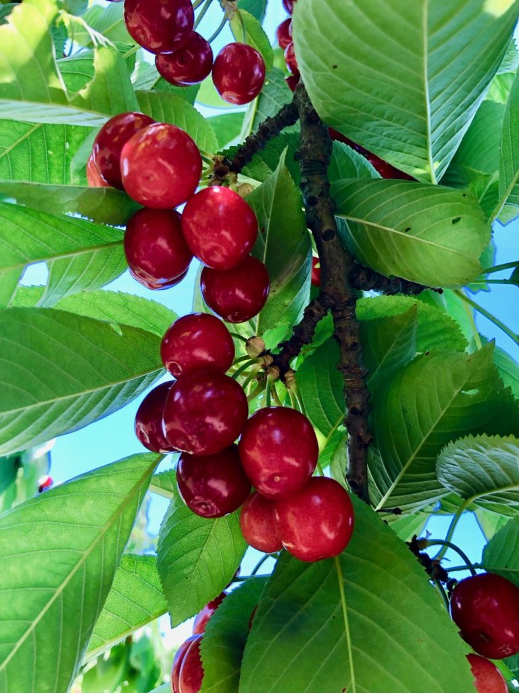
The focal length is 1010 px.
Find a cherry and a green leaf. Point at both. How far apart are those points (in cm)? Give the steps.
Cherry: at (278, 451), depth ~ 26.1 cm
Green leaf: at (413, 229), depth ~ 29.0 cm
Difference in the image plane ~ 7.3 cm
Depth difference = 29.0 - 26.1 = 2.9 cm
Distance = sqrt(difference in the image plane**2 + depth difference**2) = sqrt(7.3**2 + 2.9**2) = 7.9 cm
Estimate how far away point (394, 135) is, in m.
0.305
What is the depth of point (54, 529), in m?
0.299
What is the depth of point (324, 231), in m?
0.314
